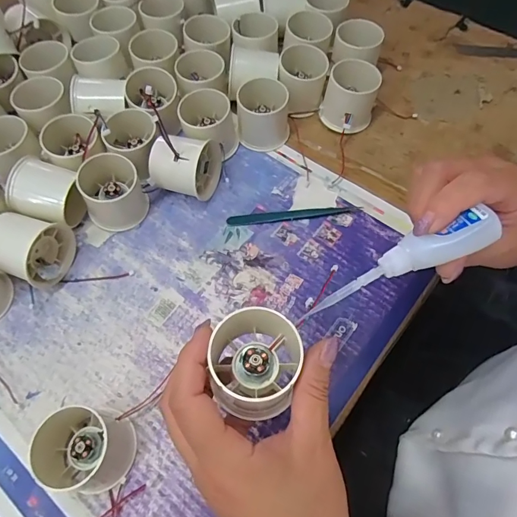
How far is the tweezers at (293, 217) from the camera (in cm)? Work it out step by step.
Edge pixels: (226, 221), (360, 209)
True span across the view ~ 12.9 cm
Apparent span = sqrt((360 - 226)**2 + (221 - 209)**2) = 135 px
Focal length ~ 400 px
Depth = focal length * true span / apparent span = 400 * 12.9 / 135 = 38.2 cm
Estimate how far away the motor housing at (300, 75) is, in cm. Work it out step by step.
Edge pixels: (303, 44), (303, 116)
True span across the view ~ 7.7 cm
Apparent span = 116 - 44 = 72 px
Depth = focal length * true span / apparent span = 400 * 7.7 / 72 = 42.8 cm
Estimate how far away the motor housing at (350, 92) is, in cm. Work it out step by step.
Edge pixels: (360, 60), (339, 133)
True span across the view ~ 7.9 cm
Apparent span = sqrt((360 - 339)**2 + (133 - 60)**2) = 76 px
Depth = focal length * true span / apparent span = 400 * 7.9 / 76 = 41.6 cm
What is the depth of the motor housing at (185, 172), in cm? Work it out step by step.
Edge pixels: (148, 166), (222, 166)
True span across the view ~ 7.0 cm
Apparent span = 222 - 148 = 74 px
Depth = focal length * true span / apparent span = 400 * 7.0 / 74 = 37.8 cm
